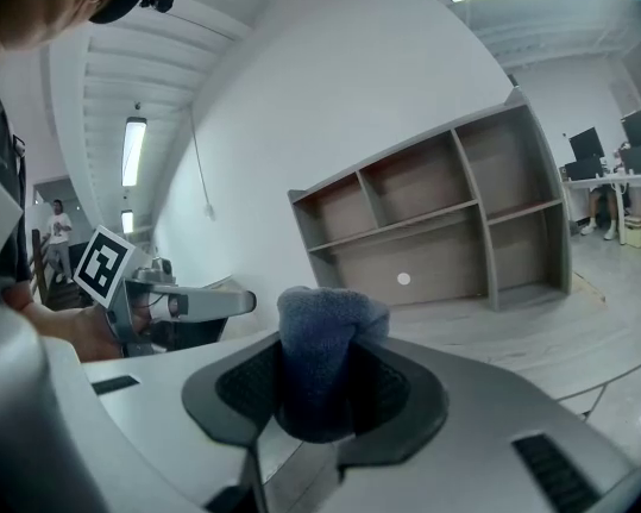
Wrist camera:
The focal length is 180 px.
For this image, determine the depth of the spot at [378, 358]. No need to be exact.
The spot at [378, 358] sits about 3 in away.
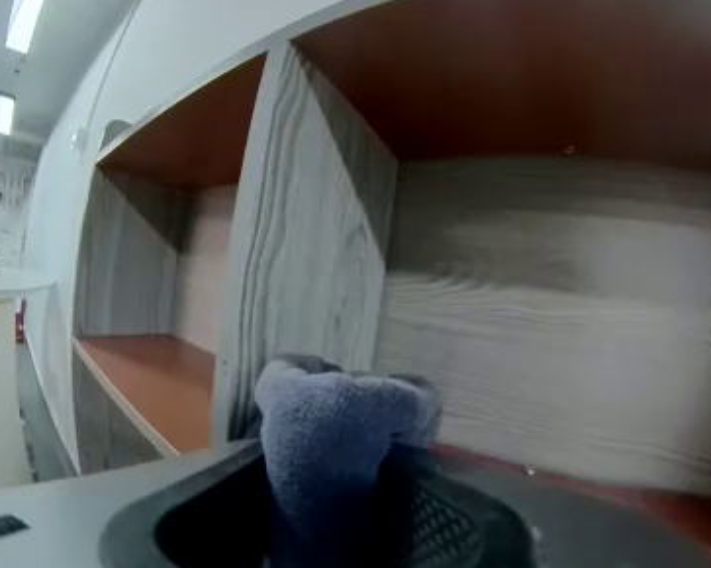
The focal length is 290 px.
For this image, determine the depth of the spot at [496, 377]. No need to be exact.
The spot at [496, 377] sits about 7 in away.
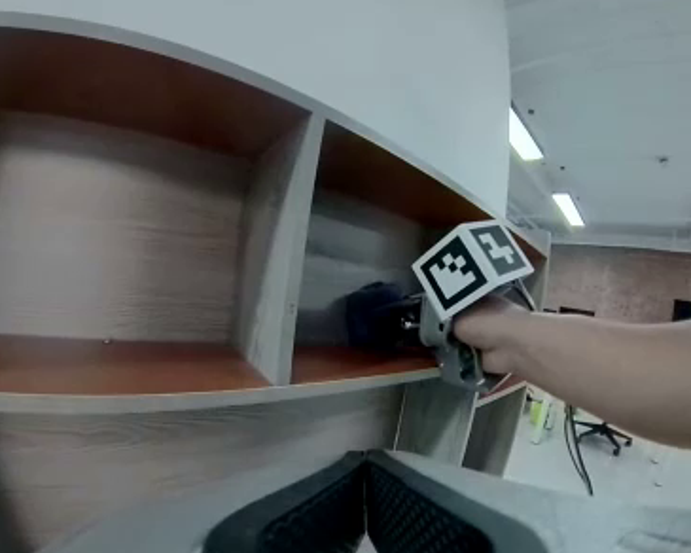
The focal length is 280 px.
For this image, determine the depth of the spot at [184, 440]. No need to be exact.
The spot at [184, 440] sits about 11 in away.
